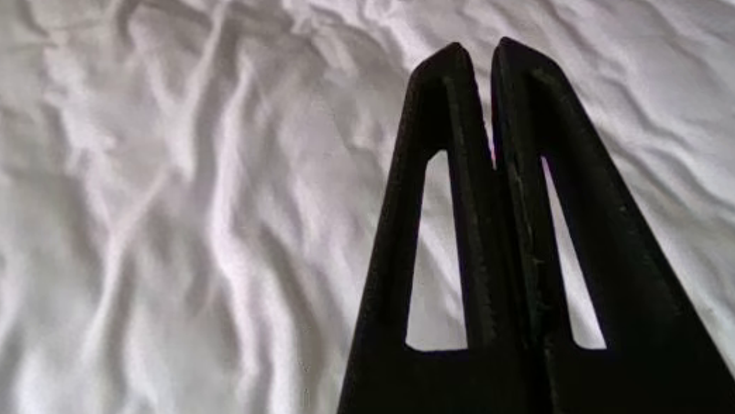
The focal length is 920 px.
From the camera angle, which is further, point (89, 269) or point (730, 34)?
point (730, 34)

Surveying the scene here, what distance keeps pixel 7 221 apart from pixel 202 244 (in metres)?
0.13

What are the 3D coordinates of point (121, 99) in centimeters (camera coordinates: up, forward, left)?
(7.7, 64.2, 17.4)

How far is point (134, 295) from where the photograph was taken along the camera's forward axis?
0.55 metres

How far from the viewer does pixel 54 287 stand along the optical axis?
0.55m

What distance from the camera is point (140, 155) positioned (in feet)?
2.01

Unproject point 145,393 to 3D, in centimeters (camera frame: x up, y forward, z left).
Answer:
(-10.1, 51.2, 12.1)

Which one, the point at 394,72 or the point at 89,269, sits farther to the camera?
the point at 394,72

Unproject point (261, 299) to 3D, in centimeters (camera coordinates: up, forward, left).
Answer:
(-5.3, 54.6, 6.3)

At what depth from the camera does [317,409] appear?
505mm

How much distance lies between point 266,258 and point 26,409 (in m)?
0.15

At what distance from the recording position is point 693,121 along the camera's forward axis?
2.010 feet

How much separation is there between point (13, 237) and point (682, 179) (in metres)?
0.43

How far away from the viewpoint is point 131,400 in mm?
511

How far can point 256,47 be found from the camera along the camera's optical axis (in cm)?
67.0

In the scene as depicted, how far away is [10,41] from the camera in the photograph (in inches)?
26.87

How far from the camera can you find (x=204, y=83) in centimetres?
64.7

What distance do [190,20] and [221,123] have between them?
114 mm

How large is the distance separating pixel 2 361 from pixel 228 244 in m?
0.14

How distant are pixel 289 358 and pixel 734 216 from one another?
288mm

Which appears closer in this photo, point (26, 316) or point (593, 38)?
point (26, 316)
